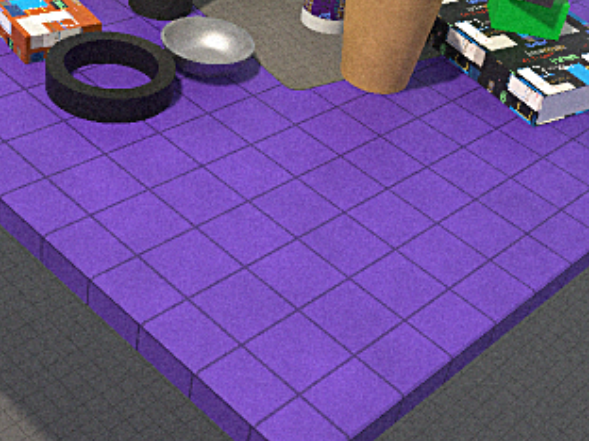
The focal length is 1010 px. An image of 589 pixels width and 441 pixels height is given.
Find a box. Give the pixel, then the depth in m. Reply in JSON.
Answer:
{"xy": [525, 12], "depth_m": 0.962}

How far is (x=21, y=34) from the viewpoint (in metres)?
0.845

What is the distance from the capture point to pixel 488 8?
39.63 inches

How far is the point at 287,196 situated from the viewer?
77.7 cm

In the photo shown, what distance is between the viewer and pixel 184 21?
908mm
